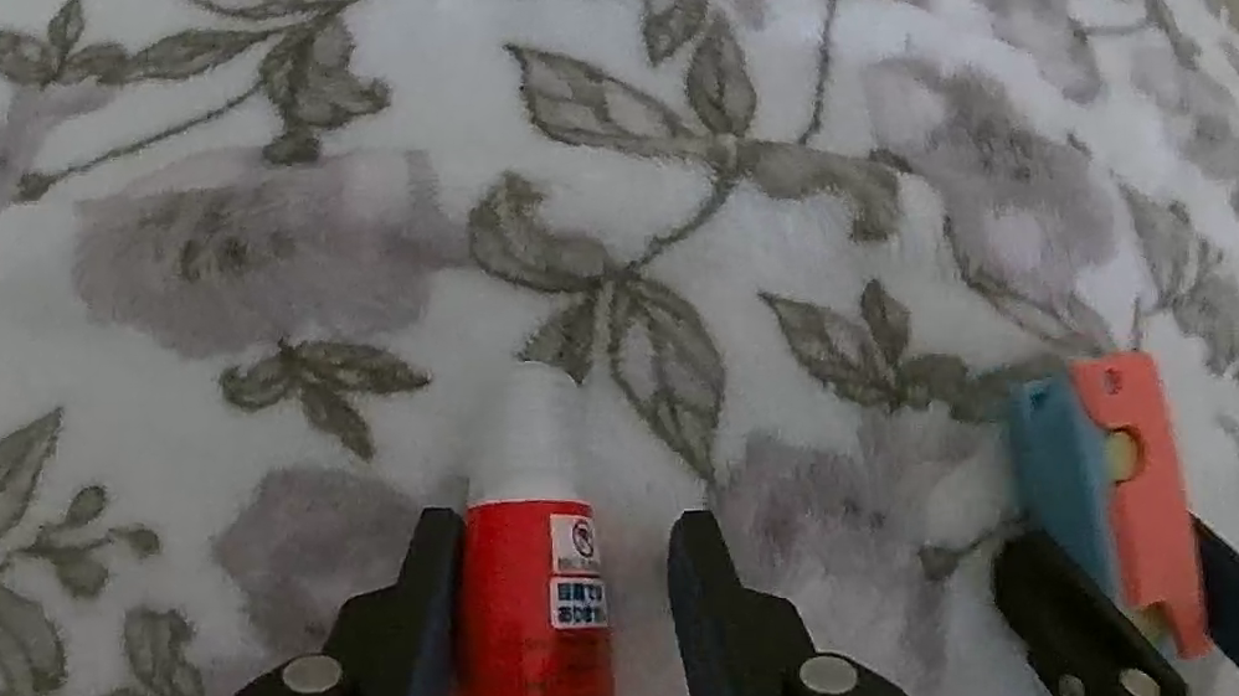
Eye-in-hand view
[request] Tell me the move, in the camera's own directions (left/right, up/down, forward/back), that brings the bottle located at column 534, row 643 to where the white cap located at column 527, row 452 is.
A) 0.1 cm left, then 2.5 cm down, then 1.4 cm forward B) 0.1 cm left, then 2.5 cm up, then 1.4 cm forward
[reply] B
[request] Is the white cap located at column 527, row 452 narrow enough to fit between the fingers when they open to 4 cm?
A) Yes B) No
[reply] A
